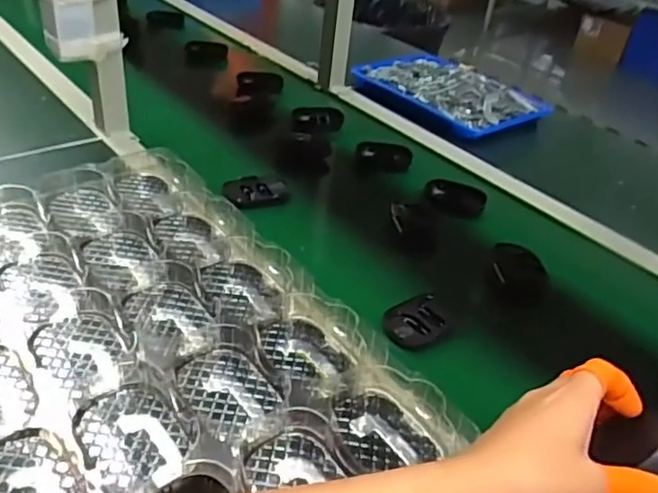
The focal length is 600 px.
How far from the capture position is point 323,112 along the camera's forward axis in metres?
1.042

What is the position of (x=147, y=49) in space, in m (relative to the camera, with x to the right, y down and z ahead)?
(-0.399, -0.434, 1.313)

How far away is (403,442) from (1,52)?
1243 mm

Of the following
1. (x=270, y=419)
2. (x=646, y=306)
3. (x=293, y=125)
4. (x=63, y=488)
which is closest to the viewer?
(x=63, y=488)

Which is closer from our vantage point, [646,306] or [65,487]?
[65,487]

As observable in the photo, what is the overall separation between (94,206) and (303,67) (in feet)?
2.256

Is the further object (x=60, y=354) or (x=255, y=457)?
(x=60, y=354)

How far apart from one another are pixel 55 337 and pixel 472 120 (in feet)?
2.614

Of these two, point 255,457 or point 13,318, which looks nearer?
point 255,457

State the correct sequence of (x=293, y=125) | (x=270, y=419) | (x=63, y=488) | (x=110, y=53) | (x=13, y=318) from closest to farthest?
(x=63, y=488) → (x=270, y=419) → (x=13, y=318) → (x=110, y=53) → (x=293, y=125)

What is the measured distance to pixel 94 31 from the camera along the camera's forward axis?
2.627ft

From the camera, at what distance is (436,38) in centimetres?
221.8

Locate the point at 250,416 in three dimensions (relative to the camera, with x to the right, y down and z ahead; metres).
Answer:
(-0.056, 0.123, 0.432)

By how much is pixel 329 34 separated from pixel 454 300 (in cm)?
62.7

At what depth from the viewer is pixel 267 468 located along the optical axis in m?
0.400

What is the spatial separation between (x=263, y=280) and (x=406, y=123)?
2.144 ft

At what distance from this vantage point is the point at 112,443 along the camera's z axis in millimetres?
407

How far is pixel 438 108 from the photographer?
1089 mm

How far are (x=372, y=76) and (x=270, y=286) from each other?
0.728 meters

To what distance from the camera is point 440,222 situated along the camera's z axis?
30.53 inches

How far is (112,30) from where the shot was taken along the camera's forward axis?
81.4 centimetres

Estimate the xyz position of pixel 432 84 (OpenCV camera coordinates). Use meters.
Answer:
(0.195, -0.306, 1.127)

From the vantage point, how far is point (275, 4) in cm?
181.6
